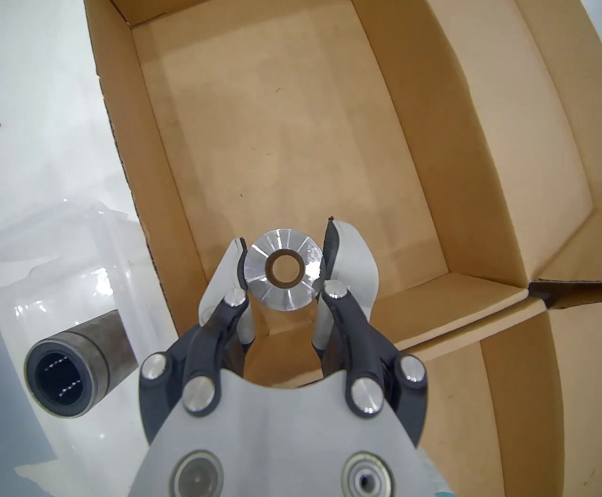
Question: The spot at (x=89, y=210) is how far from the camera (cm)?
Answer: ~9.6 centimetres

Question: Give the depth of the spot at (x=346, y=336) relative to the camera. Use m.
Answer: ~0.073 metres

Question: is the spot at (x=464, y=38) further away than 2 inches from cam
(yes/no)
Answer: Yes

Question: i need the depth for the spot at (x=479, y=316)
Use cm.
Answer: ~12.7 centimetres

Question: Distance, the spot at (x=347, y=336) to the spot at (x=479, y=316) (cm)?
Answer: ~10.9 centimetres

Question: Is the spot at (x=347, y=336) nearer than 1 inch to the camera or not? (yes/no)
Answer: No

